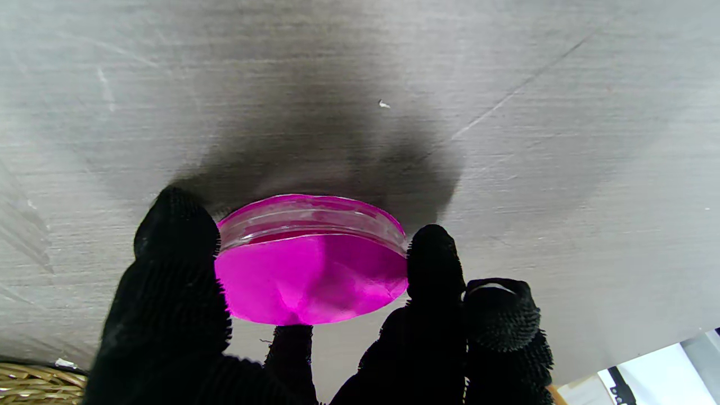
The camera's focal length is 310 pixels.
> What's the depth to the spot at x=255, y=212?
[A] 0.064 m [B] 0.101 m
B
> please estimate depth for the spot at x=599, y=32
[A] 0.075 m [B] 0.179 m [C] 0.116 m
A
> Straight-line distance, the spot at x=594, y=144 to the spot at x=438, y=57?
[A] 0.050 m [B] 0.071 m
B
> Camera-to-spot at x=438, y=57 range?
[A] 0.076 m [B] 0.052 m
A
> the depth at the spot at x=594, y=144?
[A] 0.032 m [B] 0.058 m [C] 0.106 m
C
